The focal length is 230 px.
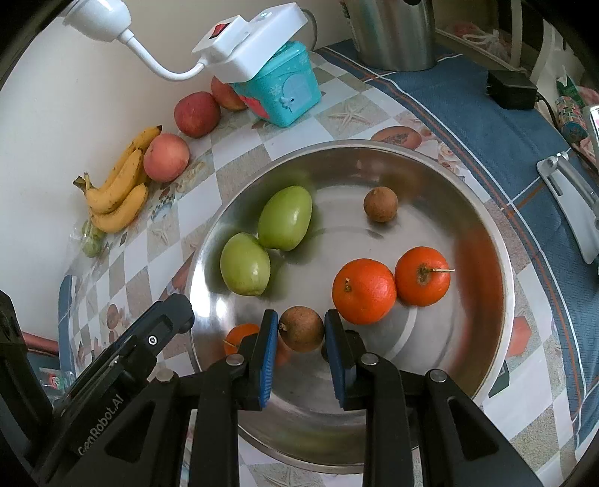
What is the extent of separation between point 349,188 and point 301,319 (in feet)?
0.370

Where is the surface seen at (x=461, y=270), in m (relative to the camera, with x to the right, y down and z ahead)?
(0.110, 0.008, 0.127)

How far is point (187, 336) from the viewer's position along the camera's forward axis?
20.0cm

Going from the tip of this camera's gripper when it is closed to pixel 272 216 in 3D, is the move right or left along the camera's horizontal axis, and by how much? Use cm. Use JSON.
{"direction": "left", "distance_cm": 2.0}

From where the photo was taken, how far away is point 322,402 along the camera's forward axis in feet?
0.462

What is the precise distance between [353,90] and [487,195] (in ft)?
0.637

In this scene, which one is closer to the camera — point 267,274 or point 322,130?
point 267,274

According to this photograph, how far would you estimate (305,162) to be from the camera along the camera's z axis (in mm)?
172

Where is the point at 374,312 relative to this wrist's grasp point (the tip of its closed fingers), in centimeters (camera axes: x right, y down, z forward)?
(4.1, -0.6, -0.8)

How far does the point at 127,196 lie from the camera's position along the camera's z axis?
0.923 ft

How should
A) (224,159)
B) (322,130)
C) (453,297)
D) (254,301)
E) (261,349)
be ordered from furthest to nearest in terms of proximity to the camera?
1. (224,159)
2. (322,130)
3. (254,301)
4. (453,297)
5. (261,349)

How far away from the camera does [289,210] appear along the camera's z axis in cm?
16.2

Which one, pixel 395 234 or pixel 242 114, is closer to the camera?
pixel 395 234

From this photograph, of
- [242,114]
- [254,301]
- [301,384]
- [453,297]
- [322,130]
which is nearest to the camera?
[453,297]

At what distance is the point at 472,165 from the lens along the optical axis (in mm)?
146

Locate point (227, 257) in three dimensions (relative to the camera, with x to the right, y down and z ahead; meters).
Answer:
(-0.052, 0.000, 0.165)

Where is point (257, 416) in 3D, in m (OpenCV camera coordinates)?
(-0.030, 0.115, 0.136)

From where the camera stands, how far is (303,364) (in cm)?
15.5

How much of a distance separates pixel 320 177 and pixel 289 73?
0.403 ft

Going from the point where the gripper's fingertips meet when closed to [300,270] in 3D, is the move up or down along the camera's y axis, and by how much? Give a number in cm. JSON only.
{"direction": "up", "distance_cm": 2.7}

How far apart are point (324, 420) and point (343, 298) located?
3.65 inches

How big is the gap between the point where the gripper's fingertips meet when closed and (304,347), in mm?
17

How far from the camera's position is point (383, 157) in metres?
0.149

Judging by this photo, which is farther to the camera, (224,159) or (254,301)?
(224,159)

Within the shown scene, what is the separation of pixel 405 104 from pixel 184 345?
1.120ft

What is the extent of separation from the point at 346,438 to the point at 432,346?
84mm

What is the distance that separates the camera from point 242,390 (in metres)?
0.067
